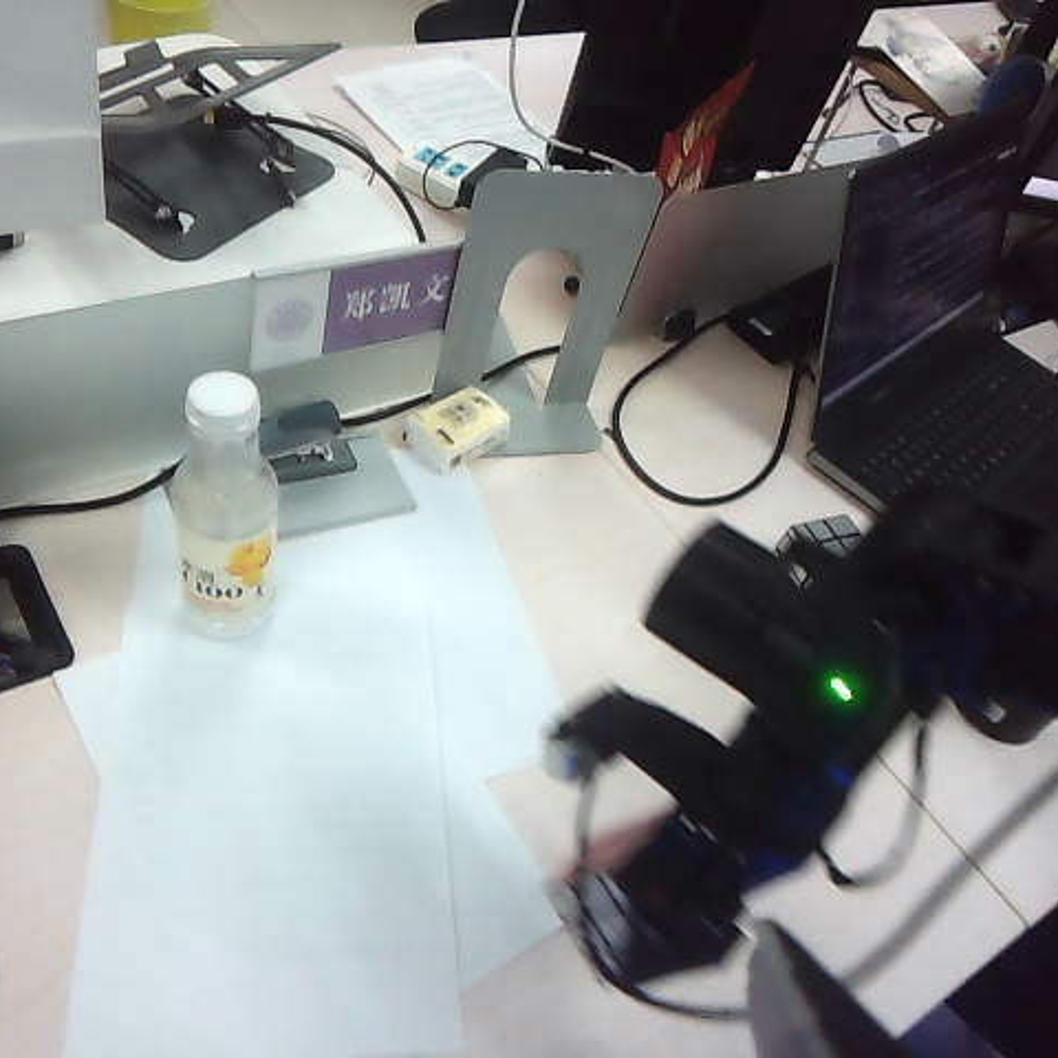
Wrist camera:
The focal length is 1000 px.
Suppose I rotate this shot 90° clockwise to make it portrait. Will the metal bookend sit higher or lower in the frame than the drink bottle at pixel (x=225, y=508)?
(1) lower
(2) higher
(1) lower
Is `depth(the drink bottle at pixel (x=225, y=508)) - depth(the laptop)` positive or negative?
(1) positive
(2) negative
(2) negative
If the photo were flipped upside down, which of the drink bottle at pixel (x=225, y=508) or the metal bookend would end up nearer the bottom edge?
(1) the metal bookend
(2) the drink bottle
(1) the metal bookend
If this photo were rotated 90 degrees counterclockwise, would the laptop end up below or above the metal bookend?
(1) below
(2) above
(2) above
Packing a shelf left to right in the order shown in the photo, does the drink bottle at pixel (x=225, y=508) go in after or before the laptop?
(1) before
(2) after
(1) before
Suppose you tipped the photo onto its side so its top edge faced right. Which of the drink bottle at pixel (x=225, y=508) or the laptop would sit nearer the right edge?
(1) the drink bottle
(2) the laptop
(2) the laptop
